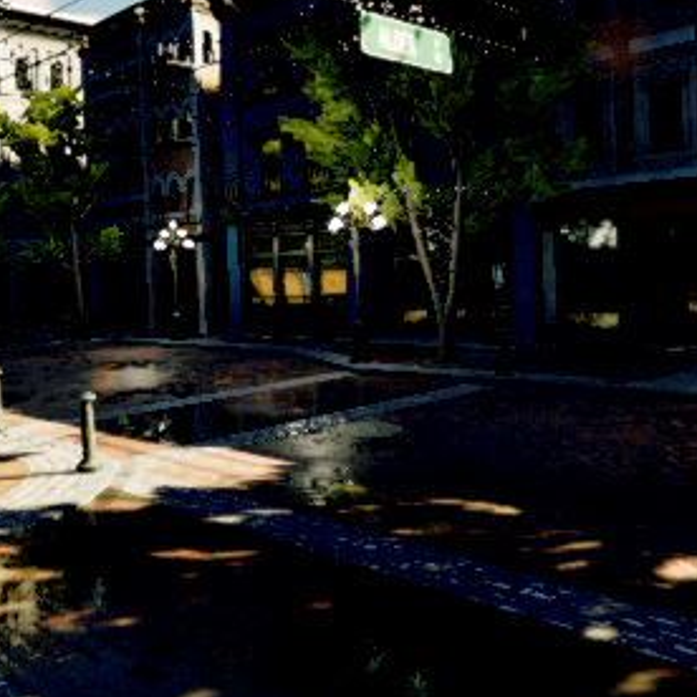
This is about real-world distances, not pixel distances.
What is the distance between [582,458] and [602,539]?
268cm

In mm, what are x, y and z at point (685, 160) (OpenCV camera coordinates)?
(6612, -3861, 16853)

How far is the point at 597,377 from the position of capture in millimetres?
14572

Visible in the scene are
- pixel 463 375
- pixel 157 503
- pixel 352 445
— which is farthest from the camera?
pixel 463 375

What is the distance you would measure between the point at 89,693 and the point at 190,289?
24.3 meters

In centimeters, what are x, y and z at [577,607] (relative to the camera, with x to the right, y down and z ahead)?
(136, 156, 535)

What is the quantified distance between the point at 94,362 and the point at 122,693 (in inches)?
673

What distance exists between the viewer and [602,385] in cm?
1345

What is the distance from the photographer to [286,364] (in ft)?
61.3

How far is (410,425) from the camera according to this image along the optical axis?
11258 millimetres

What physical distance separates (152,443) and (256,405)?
297 cm

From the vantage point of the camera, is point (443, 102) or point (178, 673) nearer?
point (178, 673)

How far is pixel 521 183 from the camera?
16119 millimetres

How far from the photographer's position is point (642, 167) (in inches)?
687

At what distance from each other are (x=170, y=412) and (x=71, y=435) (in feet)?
6.38

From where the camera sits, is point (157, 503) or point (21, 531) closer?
point (21, 531)

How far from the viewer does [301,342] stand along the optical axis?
2306 centimetres

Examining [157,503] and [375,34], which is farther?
[375,34]

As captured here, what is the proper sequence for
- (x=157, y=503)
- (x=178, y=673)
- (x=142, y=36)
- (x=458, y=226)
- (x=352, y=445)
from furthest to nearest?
(x=142, y=36)
(x=458, y=226)
(x=352, y=445)
(x=157, y=503)
(x=178, y=673)

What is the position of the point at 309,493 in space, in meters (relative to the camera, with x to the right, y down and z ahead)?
(-0.43, 1.36, 7.96)

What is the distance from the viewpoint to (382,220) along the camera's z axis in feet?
55.0

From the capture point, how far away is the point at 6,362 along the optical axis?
2100 cm

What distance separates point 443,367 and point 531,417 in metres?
4.66
